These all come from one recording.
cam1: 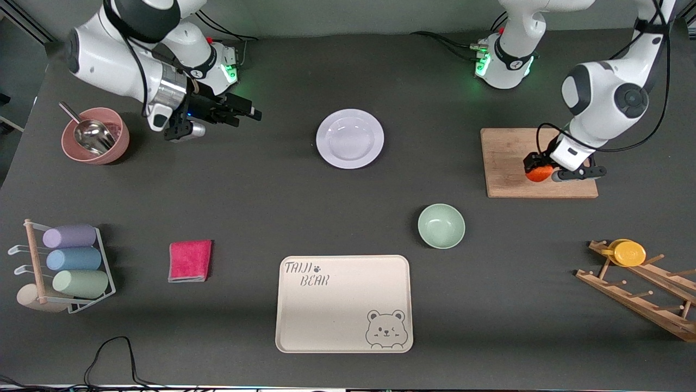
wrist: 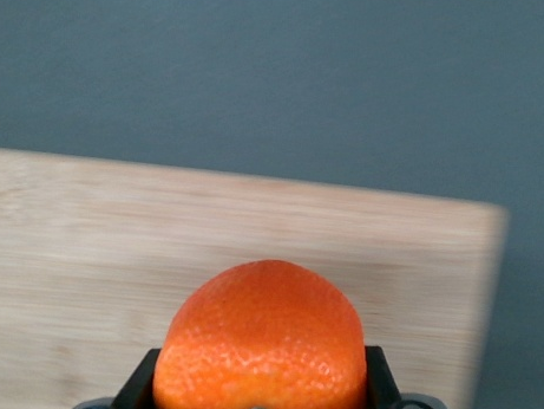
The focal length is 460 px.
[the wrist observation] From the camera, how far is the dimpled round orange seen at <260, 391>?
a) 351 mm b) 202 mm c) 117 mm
c
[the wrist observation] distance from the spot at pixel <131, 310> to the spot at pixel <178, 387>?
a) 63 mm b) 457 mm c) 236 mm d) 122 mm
d
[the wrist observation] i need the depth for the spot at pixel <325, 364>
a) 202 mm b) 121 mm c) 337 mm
b
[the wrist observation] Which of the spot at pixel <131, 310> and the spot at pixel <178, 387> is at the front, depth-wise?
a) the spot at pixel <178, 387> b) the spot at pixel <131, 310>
a
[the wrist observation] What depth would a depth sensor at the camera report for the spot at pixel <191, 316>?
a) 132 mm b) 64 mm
a
